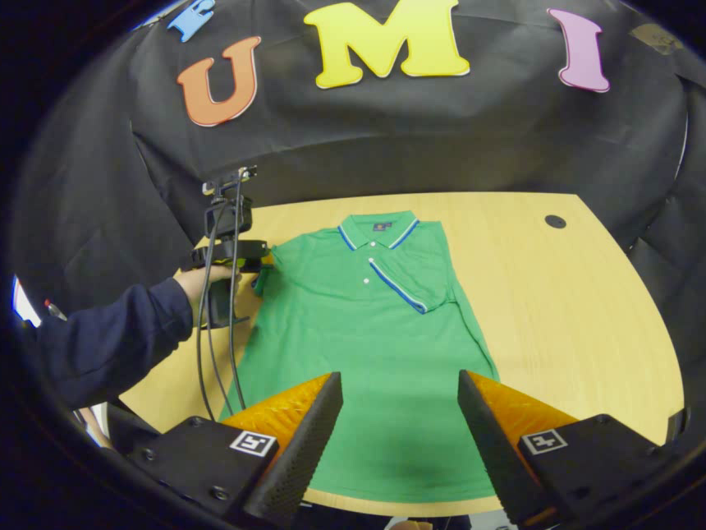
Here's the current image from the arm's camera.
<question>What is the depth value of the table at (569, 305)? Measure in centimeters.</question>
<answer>Estimated at 32.1 cm.</answer>
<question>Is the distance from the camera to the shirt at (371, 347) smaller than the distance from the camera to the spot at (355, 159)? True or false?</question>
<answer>True</answer>
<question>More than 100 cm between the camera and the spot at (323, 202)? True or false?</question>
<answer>False</answer>
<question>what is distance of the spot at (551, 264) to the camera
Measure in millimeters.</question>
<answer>397 mm from the camera.</answer>
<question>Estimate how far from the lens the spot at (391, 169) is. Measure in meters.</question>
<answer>It's 0.631 m away.</answer>
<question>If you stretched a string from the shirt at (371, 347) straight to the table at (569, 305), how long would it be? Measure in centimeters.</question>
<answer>It comes to 33.4 cm.</answer>
